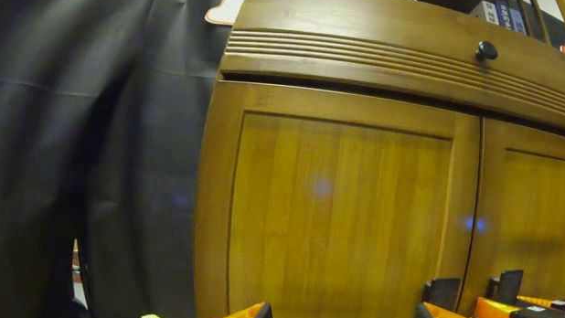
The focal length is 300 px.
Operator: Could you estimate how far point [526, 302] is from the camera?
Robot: It's 17.4 cm away.
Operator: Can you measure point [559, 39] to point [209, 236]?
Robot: Estimated: 121.6 cm.
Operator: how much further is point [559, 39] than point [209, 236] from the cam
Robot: About 34.2 cm further away.
